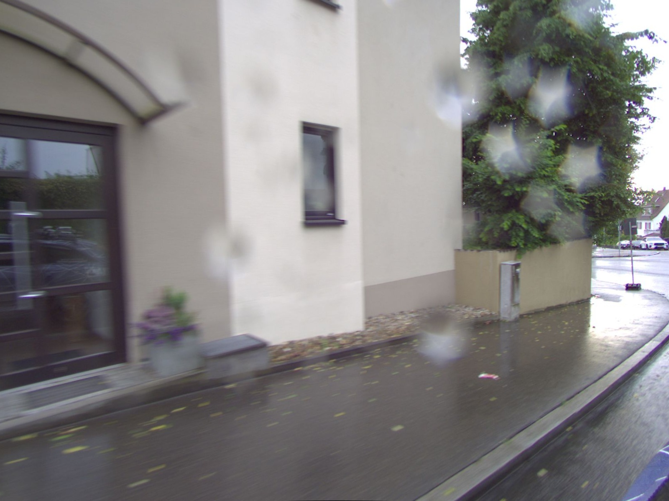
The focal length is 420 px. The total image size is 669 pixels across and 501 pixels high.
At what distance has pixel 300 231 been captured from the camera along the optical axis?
5.26 m

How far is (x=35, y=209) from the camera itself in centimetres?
349

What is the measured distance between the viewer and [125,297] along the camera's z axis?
155 inches

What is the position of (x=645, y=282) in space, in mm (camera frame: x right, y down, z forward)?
(11794, 1171, 15565)

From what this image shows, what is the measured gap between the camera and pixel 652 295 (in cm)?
1264

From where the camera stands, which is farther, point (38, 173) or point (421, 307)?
point (421, 307)

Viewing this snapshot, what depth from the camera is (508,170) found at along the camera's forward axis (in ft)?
26.0

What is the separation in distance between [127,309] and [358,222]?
3.18 metres

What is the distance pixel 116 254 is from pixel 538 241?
8.51 meters

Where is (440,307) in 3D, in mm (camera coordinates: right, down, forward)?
(2038, 1065, 7962)

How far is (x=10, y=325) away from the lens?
5887mm

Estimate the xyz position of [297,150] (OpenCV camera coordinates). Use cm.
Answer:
(-46, -120, 517)

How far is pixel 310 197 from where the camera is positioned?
20.0 feet

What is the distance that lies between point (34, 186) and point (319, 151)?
3.49 metres

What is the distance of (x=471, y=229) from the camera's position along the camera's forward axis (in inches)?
366

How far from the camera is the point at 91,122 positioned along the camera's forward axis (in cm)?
374

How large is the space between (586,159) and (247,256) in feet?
31.7

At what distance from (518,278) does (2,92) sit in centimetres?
782

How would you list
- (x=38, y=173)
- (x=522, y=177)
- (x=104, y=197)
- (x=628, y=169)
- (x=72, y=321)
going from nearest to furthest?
(x=38, y=173) → (x=104, y=197) → (x=72, y=321) → (x=522, y=177) → (x=628, y=169)

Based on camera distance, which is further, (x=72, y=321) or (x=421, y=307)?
(x=421, y=307)

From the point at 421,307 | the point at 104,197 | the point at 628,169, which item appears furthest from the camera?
the point at 628,169

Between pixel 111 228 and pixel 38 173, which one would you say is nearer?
pixel 38 173

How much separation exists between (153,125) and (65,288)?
5.33 feet
